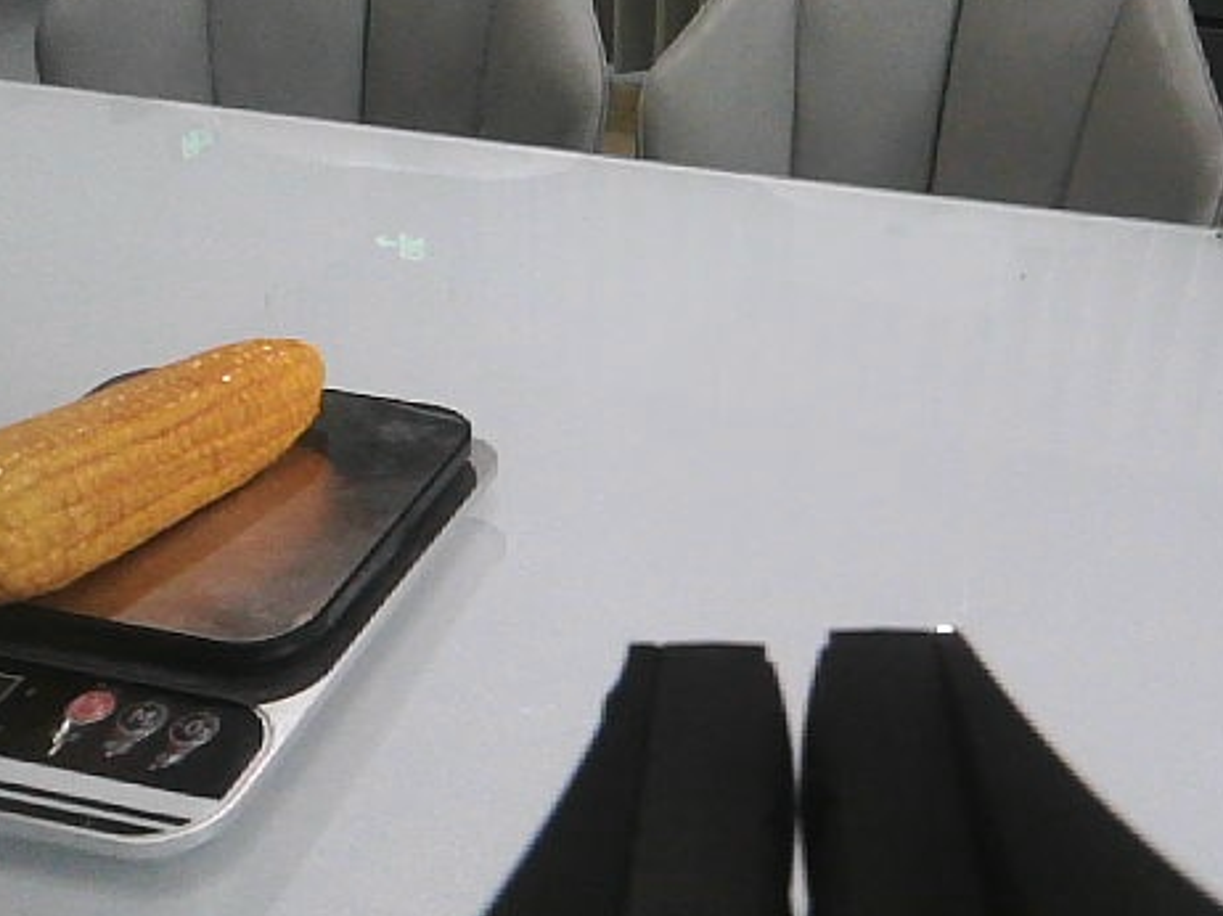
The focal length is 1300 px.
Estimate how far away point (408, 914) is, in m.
0.321
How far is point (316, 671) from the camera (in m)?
0.360
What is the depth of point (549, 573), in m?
0.455
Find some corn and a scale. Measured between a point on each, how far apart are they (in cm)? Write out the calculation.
Corn: at (64, 488), depth ≈ 35.0 cm
Scale: at (112, 713), depth ≈ 34.0 cm
Difference in the image plane ≈ 6.0 cm
Depth difference = 35.0 - 34.0 = 1.0 cm
Straight-line distance = √(difference in the image plane² + depth difference²) = √(6.0² + 1.0²) = 6.1 cm
